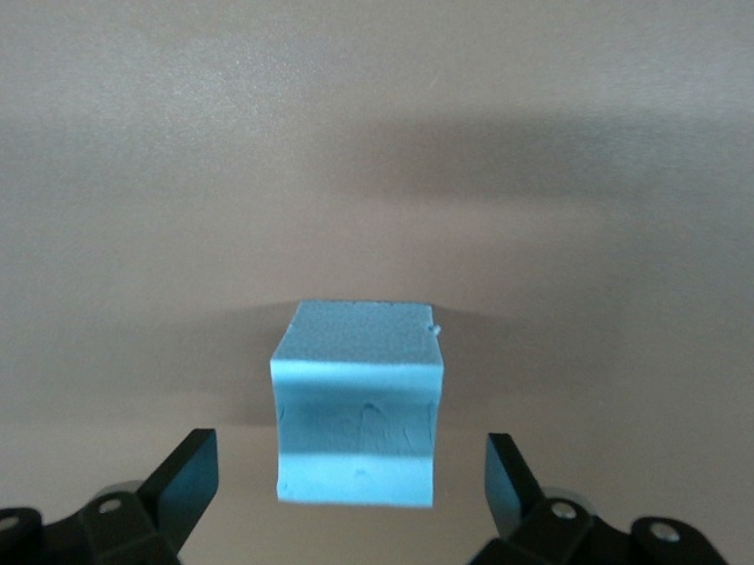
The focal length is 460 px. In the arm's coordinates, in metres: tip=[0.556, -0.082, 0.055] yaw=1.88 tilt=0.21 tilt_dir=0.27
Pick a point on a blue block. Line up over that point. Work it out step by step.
Blue block: at (355, 405)
Going straight down, the gripper lands at: (352, 460)
Error right in the image ≈ 0.002 m
Error up in the image ≈ 0.027 m
Image right, in the arm's axes = (cos(yaw), sin(yaw)) = (cos(1.88), sin(1.88)) = (-0.304, 0.953)
Image up, in the arm's axes = (-sin(yaw), cos(yaw)) = (-0.953, -0.304)
Move = error right · image right + error up · image up = 0.002 · (-0.304, 0.953) + 0.027 · (-0.953, -0.304) = (-0.026, -0.006) m
New position = tip + move = (0.556, -0.082) + (-0.026, -0.006) = (0.530, -0.088) m
Distance to move = √((-0.026)² + (-0.006)²) = 0.027 m
Lined up already (within 0.02 m)? 0.027 ≥ 0.02, so no
